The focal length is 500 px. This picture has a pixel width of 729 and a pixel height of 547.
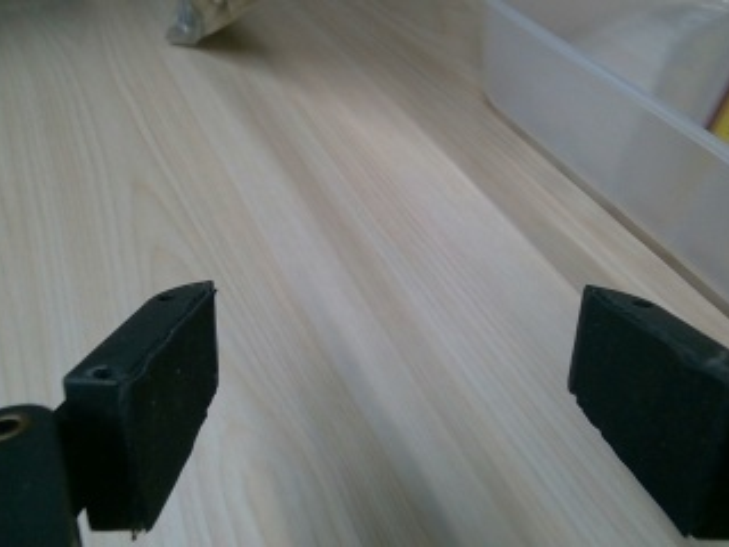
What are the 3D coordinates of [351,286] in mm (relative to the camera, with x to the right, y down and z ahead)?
(-5, 4, 173)

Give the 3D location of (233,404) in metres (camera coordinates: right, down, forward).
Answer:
(-0.041, 0.041, 0.153)

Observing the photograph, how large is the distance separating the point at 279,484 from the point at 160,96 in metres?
0.201

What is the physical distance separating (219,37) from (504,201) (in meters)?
0.189

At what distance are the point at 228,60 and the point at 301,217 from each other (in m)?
0.122

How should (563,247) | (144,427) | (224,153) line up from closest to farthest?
1. (144,427)
2. (563,247)
3. (224,153)

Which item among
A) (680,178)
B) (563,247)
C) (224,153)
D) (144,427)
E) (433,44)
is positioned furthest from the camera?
(433,44)

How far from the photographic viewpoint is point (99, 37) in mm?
287

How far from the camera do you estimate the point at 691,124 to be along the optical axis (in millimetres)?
129

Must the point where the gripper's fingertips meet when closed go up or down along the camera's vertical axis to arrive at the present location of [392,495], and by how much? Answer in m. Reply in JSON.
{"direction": "down", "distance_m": 0.054}

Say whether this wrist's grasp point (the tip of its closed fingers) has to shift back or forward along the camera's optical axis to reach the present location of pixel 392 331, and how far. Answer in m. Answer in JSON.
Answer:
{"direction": "forward", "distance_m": 0.049}

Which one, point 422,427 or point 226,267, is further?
point 226,267

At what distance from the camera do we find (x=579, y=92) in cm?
15.4

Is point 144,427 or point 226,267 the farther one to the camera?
point 226,267

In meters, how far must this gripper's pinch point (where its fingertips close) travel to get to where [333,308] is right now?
0.058

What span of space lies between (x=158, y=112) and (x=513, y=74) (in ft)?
0.545

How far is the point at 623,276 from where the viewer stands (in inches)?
6.53

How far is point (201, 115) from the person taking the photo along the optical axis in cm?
23.5

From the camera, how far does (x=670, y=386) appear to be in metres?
0.072

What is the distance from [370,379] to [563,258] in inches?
3.08

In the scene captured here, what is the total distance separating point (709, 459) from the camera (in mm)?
65

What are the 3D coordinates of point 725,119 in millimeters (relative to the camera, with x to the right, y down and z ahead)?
(113, -48, 158)

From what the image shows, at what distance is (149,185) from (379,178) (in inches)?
3.94

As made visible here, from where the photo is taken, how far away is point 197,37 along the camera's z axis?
10.52 inches

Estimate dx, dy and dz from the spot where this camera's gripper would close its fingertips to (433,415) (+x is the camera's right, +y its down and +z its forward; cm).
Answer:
(1.6, 3.5, 3.3)

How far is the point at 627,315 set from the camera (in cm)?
8.0

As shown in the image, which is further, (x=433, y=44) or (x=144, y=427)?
(x=433, y=44)
